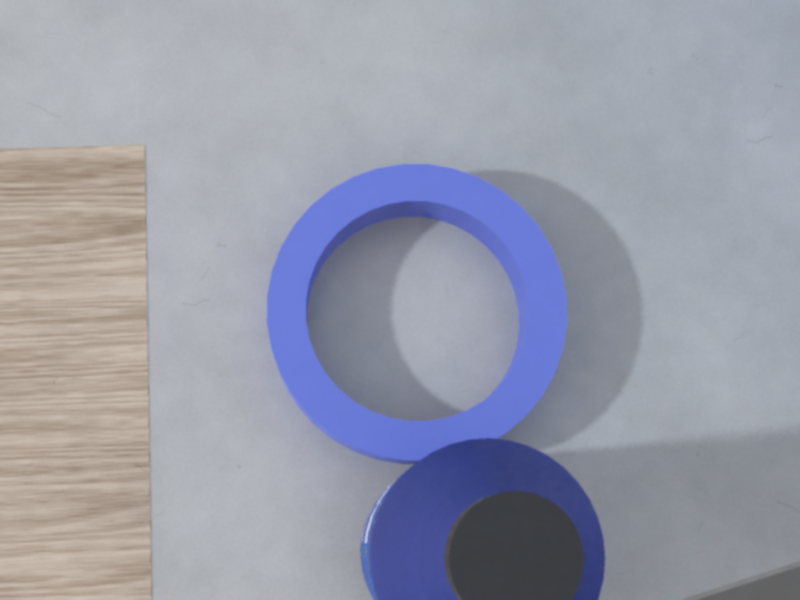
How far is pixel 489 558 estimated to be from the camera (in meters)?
0.301

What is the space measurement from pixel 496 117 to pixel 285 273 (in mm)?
102

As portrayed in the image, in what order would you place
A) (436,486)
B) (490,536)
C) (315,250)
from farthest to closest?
1. (315,250)
2. (436,486)
3. (490,536)

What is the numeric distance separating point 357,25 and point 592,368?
0.153 m

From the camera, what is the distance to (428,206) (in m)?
0.477

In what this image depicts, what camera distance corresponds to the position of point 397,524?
344 mm

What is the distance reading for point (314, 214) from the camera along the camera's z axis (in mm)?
467

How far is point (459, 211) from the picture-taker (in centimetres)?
47.2

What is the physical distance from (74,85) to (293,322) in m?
0.124

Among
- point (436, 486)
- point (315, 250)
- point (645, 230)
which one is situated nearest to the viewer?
point (436, 486)

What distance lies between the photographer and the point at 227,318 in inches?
19.04

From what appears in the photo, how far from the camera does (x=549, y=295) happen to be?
1.530 feet

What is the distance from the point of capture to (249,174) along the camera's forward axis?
19.41 inches

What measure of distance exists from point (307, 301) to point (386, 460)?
6.2 cm

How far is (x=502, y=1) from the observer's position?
0.509 m

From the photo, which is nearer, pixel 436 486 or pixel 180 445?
pixel 436 486

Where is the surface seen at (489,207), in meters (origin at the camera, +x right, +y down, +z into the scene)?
(0.031, -0.032, 0.471)

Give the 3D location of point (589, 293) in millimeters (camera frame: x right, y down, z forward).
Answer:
(68, -2, 492)

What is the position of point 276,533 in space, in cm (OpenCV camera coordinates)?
(-4.3, 8.1, 47.2)

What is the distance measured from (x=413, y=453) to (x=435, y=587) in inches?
5.11

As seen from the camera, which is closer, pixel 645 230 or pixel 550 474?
pixel 550 474

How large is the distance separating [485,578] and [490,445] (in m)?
0.059

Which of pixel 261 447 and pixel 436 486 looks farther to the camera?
pixel 261 447
